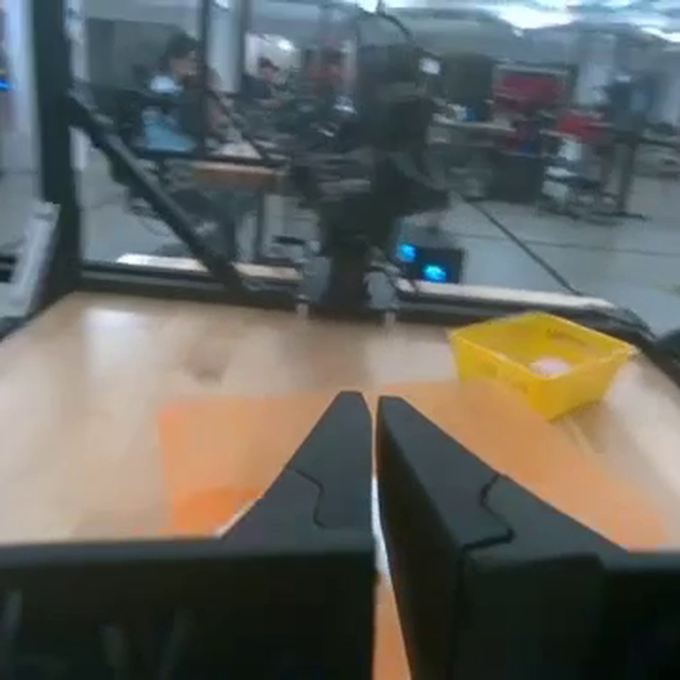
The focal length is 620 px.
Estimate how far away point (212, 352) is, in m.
0.632
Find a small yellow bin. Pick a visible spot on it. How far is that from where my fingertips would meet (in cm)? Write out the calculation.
Where the fingertips would meet: at (383, 442), depth: about 10.9 cm
Small yellow bin: at (533, 350), depth: about 64.7 cm
Ahead = object depth - fingertip depth = 64.7 - 10.9 = 53.8 cm
Right of the fingertips: about 21.1 cm
Down from the fingertips: about -0.5 cm
Distance = sqrt(ahead^2 + right^2 + down^2) = sqrt(53.8^2 + 21.1^2 + (-0.5)^2) = 57.8 cm
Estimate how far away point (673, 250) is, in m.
4.621
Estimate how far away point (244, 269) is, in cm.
91.7
